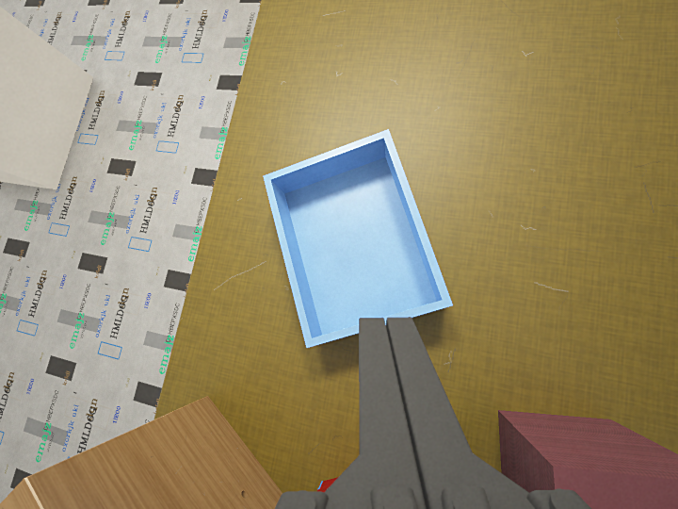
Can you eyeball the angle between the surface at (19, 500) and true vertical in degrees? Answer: 90
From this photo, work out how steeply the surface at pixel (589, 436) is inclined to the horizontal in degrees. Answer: 90
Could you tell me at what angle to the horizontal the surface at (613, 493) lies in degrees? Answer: 0
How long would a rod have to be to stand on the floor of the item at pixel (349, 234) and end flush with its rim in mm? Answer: 27
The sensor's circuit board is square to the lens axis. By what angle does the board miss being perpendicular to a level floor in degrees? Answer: 75
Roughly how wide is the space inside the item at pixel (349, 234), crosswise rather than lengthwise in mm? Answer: 79
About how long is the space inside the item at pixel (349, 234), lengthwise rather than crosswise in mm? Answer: 107
